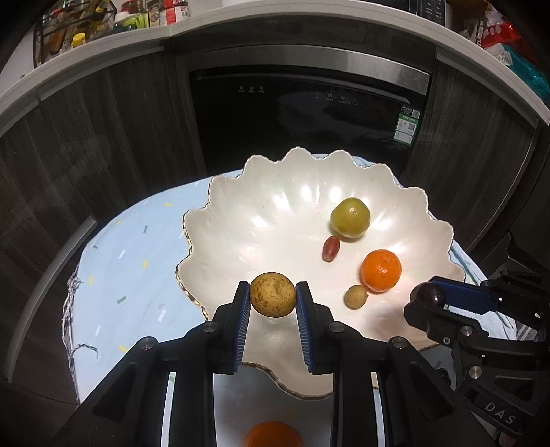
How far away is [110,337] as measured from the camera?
0.537ft

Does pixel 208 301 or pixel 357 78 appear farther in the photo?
pixel 357 78

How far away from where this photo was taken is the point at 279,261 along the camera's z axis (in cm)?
23.4

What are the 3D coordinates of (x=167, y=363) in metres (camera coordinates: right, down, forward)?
(-0.040, 0.050, 0.062)

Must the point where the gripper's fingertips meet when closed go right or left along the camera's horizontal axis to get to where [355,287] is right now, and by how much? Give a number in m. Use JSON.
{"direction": "right", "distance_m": 0.080}

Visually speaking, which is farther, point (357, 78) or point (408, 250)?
point (357, 78)

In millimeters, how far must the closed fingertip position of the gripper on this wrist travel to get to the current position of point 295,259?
107

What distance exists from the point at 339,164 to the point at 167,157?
0.516 m

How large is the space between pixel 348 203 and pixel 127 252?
0.294m

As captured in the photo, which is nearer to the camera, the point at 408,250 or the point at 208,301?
the point at 208,301

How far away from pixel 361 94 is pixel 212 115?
0.402m

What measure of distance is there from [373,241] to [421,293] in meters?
0.145

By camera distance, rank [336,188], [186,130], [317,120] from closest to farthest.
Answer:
[336,188]
[317,120]
[186,130]

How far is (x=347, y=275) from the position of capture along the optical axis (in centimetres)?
21.7

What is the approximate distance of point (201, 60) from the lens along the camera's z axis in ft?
1.275

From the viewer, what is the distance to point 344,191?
0.898ft

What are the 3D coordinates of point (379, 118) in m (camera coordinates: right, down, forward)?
(0.227, -0.242, 0.354)

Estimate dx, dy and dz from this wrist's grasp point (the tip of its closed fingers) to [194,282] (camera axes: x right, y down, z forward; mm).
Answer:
(-61, 4, 27)

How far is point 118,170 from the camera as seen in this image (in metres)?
0.409

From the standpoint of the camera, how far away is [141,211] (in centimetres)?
29.8

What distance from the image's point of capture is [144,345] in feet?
0.202

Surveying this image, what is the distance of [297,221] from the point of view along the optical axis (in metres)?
0.269

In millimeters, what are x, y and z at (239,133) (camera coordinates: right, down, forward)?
(-92, -278, 535)

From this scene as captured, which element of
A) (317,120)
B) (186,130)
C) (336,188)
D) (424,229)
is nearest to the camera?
(424,229)

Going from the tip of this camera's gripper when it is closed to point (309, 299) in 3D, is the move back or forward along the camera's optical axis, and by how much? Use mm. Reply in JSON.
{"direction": "back", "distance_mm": 31}

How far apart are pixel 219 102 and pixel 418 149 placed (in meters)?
0.509

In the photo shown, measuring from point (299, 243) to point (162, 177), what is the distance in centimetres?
51.7
